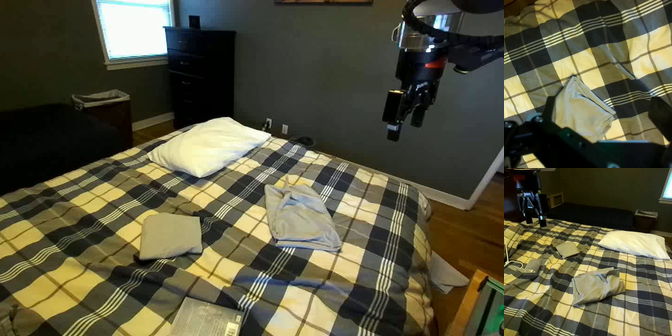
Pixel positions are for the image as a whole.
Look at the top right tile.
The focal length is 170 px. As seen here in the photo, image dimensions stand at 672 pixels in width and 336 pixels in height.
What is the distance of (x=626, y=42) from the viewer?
638 millimetres

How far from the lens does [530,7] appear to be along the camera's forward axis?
66.7 centimetres

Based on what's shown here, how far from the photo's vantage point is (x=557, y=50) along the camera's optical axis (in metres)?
0.652

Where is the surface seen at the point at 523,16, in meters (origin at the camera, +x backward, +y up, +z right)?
(-0.669, 0.269, -0.256)

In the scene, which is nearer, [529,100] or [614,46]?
[614,46]

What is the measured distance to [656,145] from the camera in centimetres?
9.8

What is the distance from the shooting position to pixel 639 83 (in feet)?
2.217

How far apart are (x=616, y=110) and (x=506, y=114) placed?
18.68 inches

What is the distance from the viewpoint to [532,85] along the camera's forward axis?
2.266ft

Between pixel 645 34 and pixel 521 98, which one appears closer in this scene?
pixel 645 34

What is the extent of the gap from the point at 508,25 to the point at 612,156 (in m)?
0.743

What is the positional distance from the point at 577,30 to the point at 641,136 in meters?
0.491

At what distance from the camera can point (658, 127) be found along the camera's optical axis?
0.151m

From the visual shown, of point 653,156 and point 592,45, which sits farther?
point 592,45

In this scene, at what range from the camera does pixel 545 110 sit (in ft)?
0.415

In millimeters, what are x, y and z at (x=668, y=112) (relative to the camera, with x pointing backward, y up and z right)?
(-137, -21, 59)

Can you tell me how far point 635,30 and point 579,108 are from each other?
0.353 m
